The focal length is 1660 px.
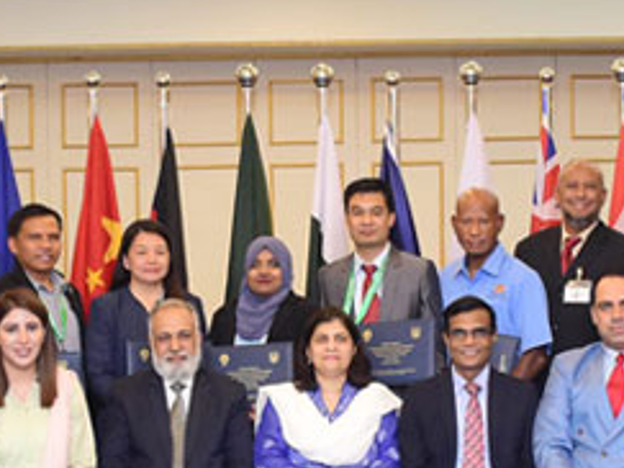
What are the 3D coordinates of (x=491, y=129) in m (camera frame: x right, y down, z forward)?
(1.07, -0.62, 9.92)

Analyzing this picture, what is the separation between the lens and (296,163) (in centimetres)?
994

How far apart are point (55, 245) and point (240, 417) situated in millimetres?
1113

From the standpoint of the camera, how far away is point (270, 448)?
226 inches

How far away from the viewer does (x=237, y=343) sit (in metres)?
6.45

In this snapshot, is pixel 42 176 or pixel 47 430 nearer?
pixel 47 430

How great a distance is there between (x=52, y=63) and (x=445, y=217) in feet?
8.27

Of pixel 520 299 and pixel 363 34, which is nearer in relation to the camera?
pixel 520 299

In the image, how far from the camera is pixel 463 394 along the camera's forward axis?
5760 millimetres

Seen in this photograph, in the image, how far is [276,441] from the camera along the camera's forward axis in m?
5.73

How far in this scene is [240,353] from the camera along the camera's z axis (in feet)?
19.7

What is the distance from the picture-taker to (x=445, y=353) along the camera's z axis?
6221 millimetres

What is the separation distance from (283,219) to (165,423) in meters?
4.31

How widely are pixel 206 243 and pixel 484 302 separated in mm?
4219

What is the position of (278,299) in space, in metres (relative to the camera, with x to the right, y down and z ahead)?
(-0.13, 0.25, 6.43)

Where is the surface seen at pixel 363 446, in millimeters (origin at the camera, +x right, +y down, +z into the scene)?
(177, 729, 5687)

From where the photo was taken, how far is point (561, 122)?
9890 mm

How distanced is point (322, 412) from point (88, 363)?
1.04 meters

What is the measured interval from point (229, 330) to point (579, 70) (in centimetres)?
402

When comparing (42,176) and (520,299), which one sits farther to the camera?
(42,176)

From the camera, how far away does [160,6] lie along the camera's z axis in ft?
30.8
